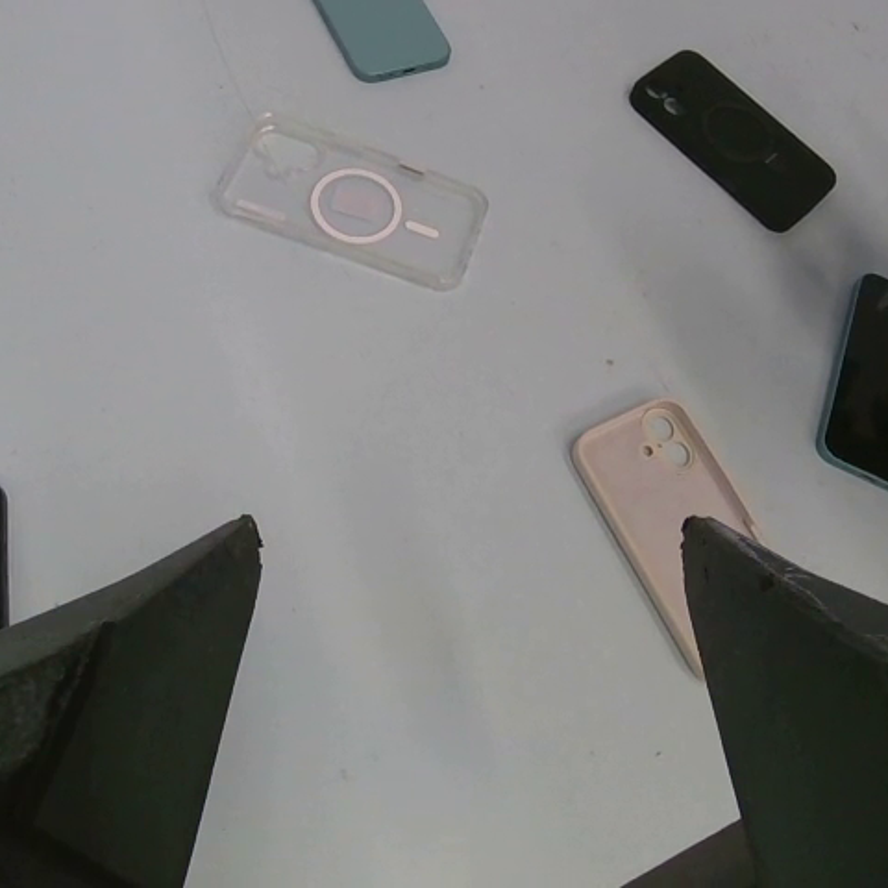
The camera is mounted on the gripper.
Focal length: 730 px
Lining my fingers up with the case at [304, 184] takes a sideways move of 4.0 in to the left.
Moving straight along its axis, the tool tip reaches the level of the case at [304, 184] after 12.7 in.
